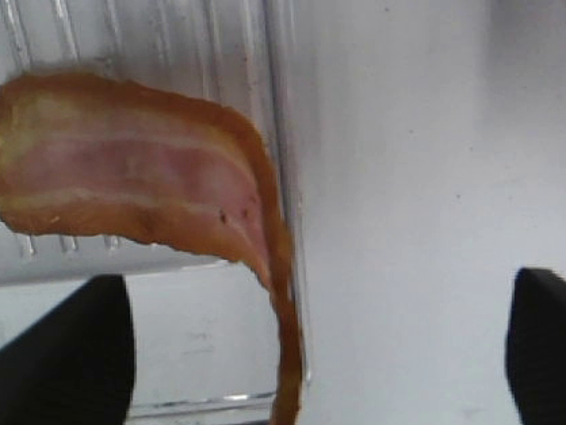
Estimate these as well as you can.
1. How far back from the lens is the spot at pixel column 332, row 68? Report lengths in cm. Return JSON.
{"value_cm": 16.2}
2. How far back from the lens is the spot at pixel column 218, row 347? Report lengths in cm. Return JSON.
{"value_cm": 20.1}
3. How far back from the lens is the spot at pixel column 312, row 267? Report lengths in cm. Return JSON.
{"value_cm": 18.9}
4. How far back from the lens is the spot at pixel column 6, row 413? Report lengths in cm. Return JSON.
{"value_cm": 8.0}
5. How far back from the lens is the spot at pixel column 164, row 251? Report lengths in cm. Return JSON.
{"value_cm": 18.5}
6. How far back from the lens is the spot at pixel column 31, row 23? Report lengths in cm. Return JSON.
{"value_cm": 15.5}
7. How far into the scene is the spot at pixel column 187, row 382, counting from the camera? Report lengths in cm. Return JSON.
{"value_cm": 20.6}
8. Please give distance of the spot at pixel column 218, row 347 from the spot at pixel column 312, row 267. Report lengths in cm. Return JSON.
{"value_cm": 3.7}
